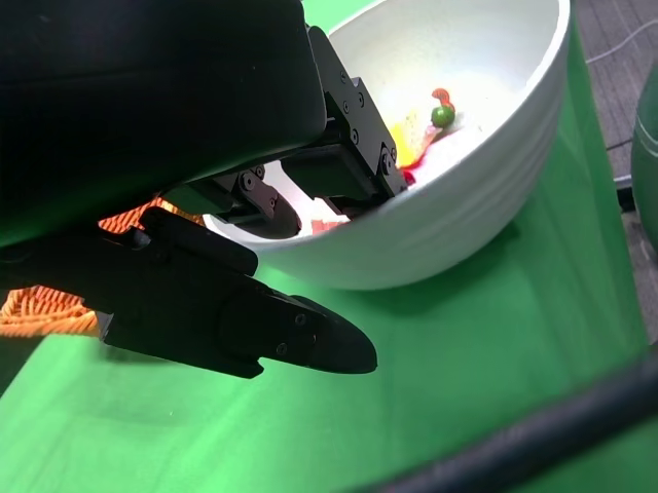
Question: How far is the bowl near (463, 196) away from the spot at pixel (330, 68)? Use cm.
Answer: 6.2 centimeters

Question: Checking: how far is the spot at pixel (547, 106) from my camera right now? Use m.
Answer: 0.141 meters

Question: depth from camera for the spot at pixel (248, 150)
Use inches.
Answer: 3.4 inches

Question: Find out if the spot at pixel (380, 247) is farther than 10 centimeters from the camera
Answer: yes

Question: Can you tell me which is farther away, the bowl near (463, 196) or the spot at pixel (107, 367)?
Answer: the spot at pixel (107, 367)

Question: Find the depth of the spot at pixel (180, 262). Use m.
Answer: 0.103 meters

